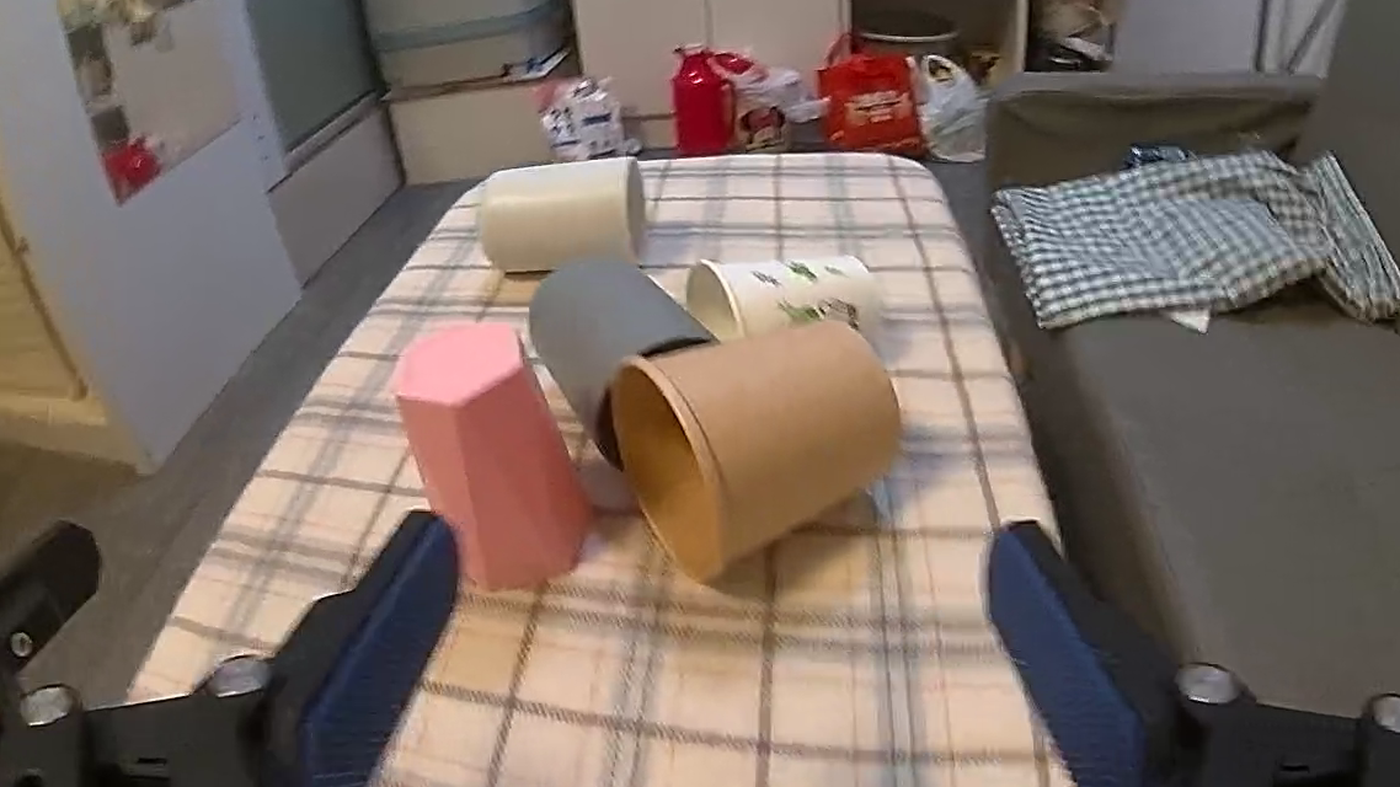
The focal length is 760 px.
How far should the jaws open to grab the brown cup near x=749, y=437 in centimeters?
7.5 cm
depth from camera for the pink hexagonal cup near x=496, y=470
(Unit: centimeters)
26.2 cm
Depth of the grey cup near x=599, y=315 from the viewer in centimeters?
33.6 cm
